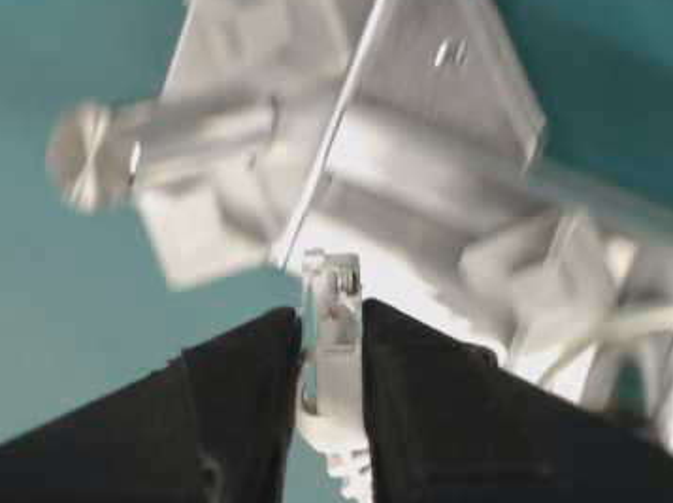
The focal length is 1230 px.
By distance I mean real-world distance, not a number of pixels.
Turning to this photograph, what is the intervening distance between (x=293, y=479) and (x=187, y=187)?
7.4cm

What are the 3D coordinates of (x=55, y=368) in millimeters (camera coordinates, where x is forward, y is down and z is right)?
(251, 24, -58)

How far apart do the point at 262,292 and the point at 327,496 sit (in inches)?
1.66

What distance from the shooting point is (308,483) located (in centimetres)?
23.9

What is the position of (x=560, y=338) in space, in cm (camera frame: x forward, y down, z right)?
(18.4, 1.3, 3.4)

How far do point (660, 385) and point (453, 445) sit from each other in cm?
9.3

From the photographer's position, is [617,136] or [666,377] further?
[617,136]

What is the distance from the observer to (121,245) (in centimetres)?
24.2

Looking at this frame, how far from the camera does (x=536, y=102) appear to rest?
8.30 inches

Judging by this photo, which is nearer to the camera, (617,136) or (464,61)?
(464,61)

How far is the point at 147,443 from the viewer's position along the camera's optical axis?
0.096 metres

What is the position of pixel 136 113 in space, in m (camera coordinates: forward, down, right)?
(0.153, -0.017, -0.025)

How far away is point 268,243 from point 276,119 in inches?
0.77

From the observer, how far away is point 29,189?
0.805ft

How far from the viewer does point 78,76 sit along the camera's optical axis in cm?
23.8

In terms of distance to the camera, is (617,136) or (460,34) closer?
(460,34)

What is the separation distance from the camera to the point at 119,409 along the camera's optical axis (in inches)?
4.03

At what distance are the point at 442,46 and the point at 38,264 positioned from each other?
0.102 m

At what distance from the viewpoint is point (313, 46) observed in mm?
187

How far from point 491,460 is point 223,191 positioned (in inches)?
4.25

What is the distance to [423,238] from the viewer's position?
19.4cm
